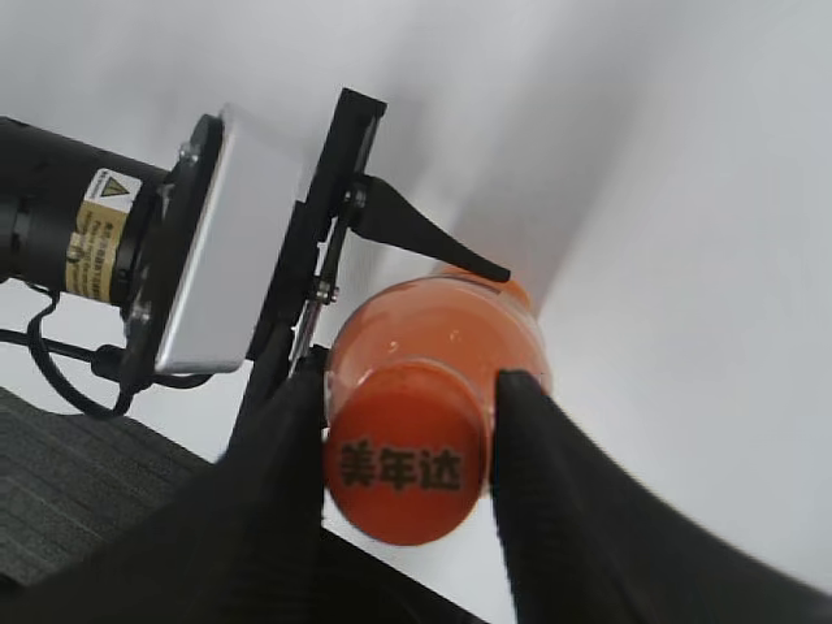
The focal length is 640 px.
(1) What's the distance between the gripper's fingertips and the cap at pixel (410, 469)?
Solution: Around 1.2 centimetres, I'd say.
